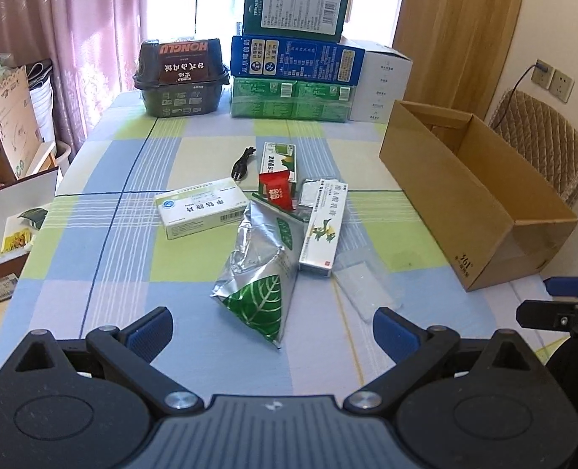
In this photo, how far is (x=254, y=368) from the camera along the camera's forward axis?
0.280 m

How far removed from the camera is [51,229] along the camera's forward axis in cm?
35.9

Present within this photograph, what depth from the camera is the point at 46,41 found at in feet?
3.194

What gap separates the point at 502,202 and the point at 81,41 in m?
1.780

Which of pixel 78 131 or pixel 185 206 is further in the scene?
pixel 78 131

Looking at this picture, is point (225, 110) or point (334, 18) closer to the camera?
point (334, 18)

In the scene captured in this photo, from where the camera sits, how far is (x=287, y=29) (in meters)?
0.519

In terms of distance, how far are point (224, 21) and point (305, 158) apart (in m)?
1.522

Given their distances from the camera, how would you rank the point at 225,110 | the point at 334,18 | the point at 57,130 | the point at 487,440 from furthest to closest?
the point at 57,130 → the point at 225,110 → the point at 334,18 → the point at 487,440

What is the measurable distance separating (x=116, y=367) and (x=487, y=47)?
3.957ft

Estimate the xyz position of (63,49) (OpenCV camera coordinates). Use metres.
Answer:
(-1.091, -0.916, 1.038)

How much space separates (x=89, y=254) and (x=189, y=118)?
1.300 feet

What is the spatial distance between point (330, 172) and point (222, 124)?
255mm

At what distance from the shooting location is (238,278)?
0.302 m

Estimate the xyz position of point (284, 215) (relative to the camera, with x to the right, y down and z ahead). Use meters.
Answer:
(-0.005, -0.025, 0.409)

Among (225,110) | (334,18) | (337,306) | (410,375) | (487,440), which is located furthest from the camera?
(225,110)

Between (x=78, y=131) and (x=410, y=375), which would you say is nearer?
(x=410, y=375)

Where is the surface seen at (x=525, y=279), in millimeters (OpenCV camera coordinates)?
(396, 75, 411)

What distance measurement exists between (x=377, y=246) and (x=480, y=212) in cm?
15.1

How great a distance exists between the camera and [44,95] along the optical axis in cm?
100.9

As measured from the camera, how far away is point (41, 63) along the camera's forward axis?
0.990m

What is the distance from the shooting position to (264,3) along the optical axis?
0.474 metres

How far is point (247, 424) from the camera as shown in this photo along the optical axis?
0.172ft
